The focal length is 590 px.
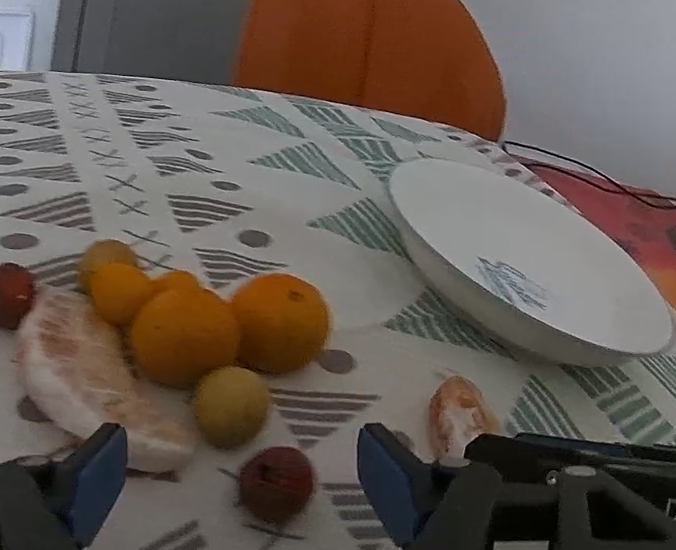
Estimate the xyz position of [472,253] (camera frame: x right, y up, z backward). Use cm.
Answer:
(8.9, 1.5, -38.0)

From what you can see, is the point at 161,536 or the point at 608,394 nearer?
the point at 161,536

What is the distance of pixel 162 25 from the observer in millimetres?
1548

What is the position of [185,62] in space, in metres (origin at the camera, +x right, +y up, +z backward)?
(-0.446, 0.653, -1.651)

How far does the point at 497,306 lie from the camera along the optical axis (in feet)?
0.896

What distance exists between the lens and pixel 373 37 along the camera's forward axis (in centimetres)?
86.4

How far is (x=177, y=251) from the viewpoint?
0.279 metres

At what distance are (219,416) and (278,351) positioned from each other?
0.042 meters

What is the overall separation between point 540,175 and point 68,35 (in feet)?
4.525

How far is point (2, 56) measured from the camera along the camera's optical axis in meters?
1.354

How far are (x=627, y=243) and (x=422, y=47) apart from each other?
1.576 feet

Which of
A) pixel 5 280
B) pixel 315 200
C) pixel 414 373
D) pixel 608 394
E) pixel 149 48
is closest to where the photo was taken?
pixel 5 280

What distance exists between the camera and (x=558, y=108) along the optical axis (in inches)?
44.14

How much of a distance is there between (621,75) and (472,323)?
2.996 feet

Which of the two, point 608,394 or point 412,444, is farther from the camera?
point 608,394

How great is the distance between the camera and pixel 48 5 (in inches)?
53.62

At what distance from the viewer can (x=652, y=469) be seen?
5.10 inches

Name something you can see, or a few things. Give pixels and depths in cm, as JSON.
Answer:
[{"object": "small red fruit", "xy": [9, 295], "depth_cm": 19.2}, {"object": "long peeled pomelo segment", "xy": [88, 370], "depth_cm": 18.1}, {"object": "yellow-green fruit", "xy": [230, 405], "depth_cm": 18.8}, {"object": "orange chair", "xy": [369, 33], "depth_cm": 85.8}]
